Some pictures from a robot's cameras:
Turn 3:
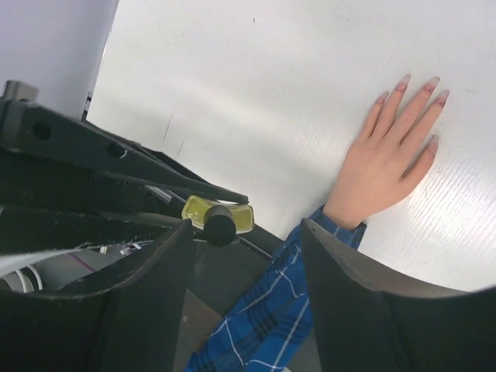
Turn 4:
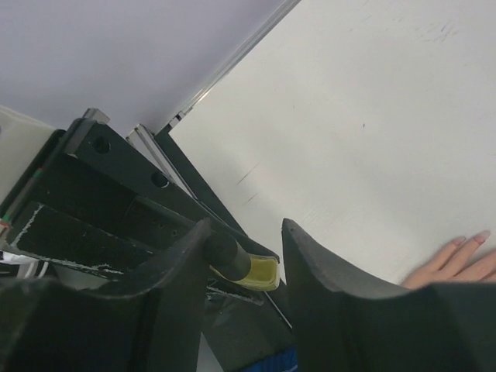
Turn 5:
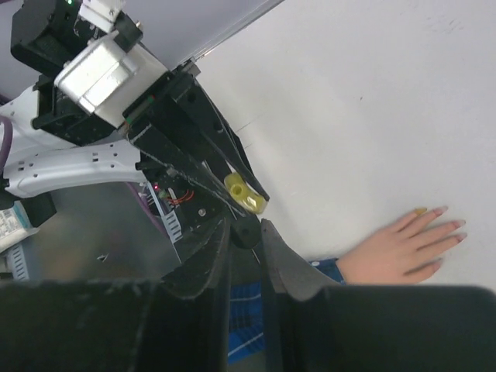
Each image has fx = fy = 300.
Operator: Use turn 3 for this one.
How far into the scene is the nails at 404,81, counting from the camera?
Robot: I'd say 36.0 centimeters.
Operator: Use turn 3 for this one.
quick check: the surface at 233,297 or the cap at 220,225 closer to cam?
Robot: The cap at 220,225 is closer to the camera.
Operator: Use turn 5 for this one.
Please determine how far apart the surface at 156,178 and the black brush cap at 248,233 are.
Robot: About 38.7 centimeters.
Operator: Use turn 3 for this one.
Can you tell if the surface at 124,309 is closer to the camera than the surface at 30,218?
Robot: yes
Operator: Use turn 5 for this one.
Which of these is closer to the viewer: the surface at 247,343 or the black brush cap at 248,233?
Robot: It's the black brush cap at 248,233.
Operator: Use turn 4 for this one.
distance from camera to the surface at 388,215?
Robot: Looks like 45.2 centimeters.
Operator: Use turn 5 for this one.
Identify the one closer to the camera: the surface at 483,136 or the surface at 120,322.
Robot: The surface at 120,322 is the nearer one.
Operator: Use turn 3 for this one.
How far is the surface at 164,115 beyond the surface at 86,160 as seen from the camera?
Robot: My estimate is 38.1 centimeters.
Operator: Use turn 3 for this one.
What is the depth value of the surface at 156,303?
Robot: It's 8.9 centimeters away.
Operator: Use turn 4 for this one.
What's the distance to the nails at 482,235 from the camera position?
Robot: About 40.1 centimeters from the camera.
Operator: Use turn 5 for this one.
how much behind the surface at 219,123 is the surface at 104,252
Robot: Looks like 36.7 centimeters.
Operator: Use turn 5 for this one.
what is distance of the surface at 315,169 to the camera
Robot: About 53.4 centimeters.
